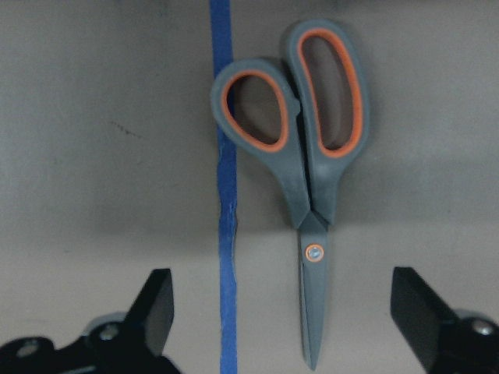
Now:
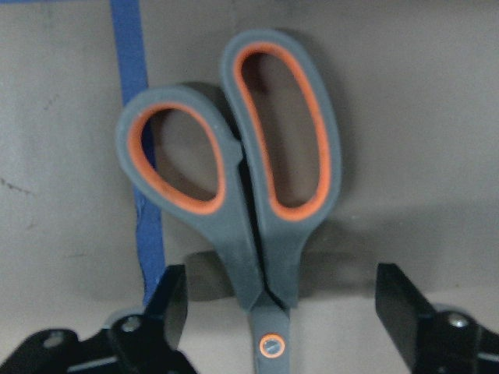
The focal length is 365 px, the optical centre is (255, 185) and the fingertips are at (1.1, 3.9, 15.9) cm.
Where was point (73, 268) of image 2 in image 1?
[169, 195]
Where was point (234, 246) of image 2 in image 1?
[291, 175]
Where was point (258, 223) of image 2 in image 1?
[308, 160]
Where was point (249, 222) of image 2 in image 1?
[302, 158]
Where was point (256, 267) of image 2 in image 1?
[306, 192]
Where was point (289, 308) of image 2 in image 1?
[328, 225]
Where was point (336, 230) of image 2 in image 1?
[363, 168]
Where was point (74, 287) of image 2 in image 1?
[168, 209]
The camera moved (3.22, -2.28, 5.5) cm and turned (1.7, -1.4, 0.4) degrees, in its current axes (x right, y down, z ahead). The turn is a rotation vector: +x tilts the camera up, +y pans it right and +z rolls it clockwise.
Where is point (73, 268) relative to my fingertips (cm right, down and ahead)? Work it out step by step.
In image 1: (169, 195)
Lens distortion: small
Corrected for the turn = (169, 195) rotated by (-1.7, 1.4, -0.4) degrees = (178, 206)
Shift in x = 178 - 73 = 105 px
Pixels from centre = 178 - 255 = -77 px
Depth = (focal length · move right - pixels from centre · move ahead) / shift = (365 · 3.22 - (-77) · 5.5) / 105 = (1175.3 - (-423.5)) / 105 = 1598.8 / 105 = 15.2 cm
Right of the camera = (x - centre x) · depth / focal length = (73 - 255) · 15.2 / 365 = -7.6 cm
Down from the camera = (y - centre y) · depth / focal length = (268 - 185) · 15.2 / 365 = 3.5 cm
From the fingertips = (right, down, depth) - fingertips = (-7.6, 3.5, 15.2) - (1.1, 3.9, 15.9) = (-8.7, -0.4, -0.7) cm
Between the fingers? no
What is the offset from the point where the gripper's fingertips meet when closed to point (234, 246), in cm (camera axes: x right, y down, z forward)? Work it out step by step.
In image 1: (291, 175)
Lens distortion: small
Corrected for the turn = (291, 175) rotated by (-1.7, 1.4, -0.4) degrees = (300, 186)
Shift in x = 300 - 234 = 66 px
Pixels from centre = 300 - 255 = 45 px
Depth = (focal length · move right - pixels from centre · move ahead) / shift = (365 · 3.22 - 45 · 5.5) / 66 = (1175.3 - 247.5) / 66 = 927.8 / 66 = 14.1 cm
Right of the camera = (x - centre x) · depth / focal length = (234 - 255) · 14.1 / 365 = -0.8 cm
Down from the camera = (y - centre y) · depth / focal length = (246 - 185) · 14.1 / 365 = 2.4 cm
From the fingertips = (right, down, depth) - fingertips = (-0.8, 2.4, 14.1) - (1.1, 3.9, 15.9) = (-1.9, -1.5, -1.8) cm
Between the fingers? no
